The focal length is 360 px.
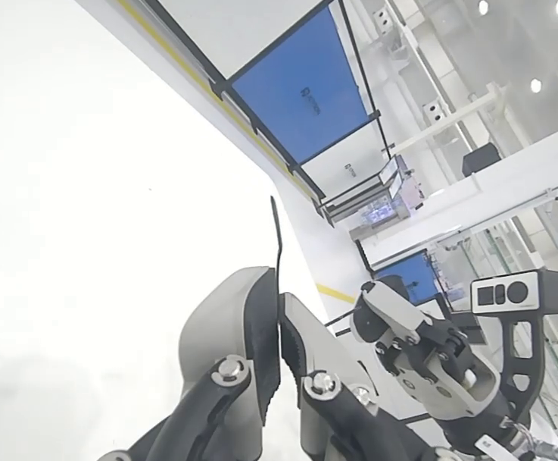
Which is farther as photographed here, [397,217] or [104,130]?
[397,217]

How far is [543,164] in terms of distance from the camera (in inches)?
128.03

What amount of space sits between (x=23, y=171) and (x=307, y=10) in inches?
96.46

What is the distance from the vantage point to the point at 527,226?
4678 mm

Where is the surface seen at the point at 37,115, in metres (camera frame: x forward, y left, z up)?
(0.271, 0.181, 0.084)

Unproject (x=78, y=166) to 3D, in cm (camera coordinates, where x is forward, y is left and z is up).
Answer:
(28.3, 15.9, 4.9)

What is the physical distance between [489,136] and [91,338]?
5313mm

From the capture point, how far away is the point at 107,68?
1.280 feet

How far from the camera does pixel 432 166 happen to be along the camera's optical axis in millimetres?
4740

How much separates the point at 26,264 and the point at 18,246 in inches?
0.45

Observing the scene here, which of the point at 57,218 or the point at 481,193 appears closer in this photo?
the point at 57,218

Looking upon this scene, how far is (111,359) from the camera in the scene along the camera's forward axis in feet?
0.712

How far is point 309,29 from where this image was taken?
7.978 feet

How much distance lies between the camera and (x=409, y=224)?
4.131 m

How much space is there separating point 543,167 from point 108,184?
3.917 metres

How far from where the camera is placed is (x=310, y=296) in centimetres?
63.7

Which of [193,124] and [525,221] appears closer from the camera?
[193,124]

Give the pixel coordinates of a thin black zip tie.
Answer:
[275, 220]
